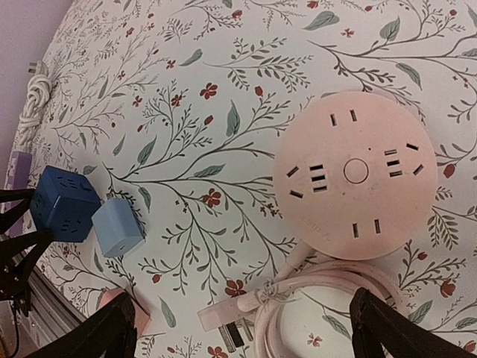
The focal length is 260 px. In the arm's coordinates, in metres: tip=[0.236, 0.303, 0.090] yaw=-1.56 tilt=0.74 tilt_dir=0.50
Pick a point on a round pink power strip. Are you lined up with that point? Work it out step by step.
Round pink power strip: pixel (355, 173)
Where the gripper would land if lowered vertically: (279, 282)
Error right in the picture: about 0.049 m
Error up in the picture: about 0.061 m
Picture right, in the arm's axes = (cos(yaw), sin(yaw)) = (cos(-1.56), sin(-1.56)) = (0.011, -1.000)
Picture up, in the arm's axes = (-sin(yaw), cos(yaw)) = (1.000, 0.011)
Move = error right * picture right + error up * picture up = 0.049 * (0.011, -1.000) + 0.061 * (1.000, 0.011) = (0.062, -0.048) m
Goal = tip + move = (0.236, 0.303) + (0.062, -0.048) = (0.298, 0.255) m
Length of the move = sqrt(0.062^2 + (-0.048)^2) = 0.078 m
Lined up (within 0.02 m)? 0.078 >= 0.02, so no
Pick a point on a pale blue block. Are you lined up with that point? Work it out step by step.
Pale blue block: pixel (115, 224)
Where the gripper would land if lowered vertically: (279, 282)
Error right in the picture: about -0.142 m
Error up in the picture: about 0.038 m
Picture right, in the arm's axes = (cos(yaw), sin(yaw)) = (cos(-1.56), sin(-1.56)) = (0.011, -1.000)
Picture up, in the arm's axes = (-sin(yaw), cos(yaw)) = (1.000, 0.011)
Move = error right * picture right + error up * picture up = -0.142 * (0.011, -1.000) + 0.038 * (1.000, 0.011) = (0.036, 0.142) m
Goal = tip + move = (0.236, 0.303) + (0.036, 0.142) = (0.272, 0.445) m
Length of the move = sqrt(0.036^2 + 0.142^2) = 0.146 m
Lined up (within 0.02 m)? 0.146 >= 0.02, so no
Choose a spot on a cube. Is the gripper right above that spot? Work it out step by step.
Cube: pixel (65, 201)
Where the gripper would land if lowered vertically: (279, 282)
Error right in the picture: about -0.197 m
Error up in the picture: about 0.056 m
Picture right, in the arm's axes = (cos(yaw), sin(yaw)) = (cos(-1.56), sin(-1.56)) = (0.011, -1.000)
Picture up, in the arm's axes = (-sin(yaw), cos(yaw)) = (1.000, 0.011)
Move = error right * picture right + error up * picture up = -0.197 * (0.011, -1.000) + 0.056 * (1.000, 0.011) = (0.054, 0.198) m
Goal = tip + move = (0.236, 0.303) + (0.054, 0.198) = (0.290, 0.501) m
Length of the move = sqrt(0.054^2 + 0.198^2) = 0.205 m
Lined up (within 0.02 m)? 0.205 >= 0.02, so no
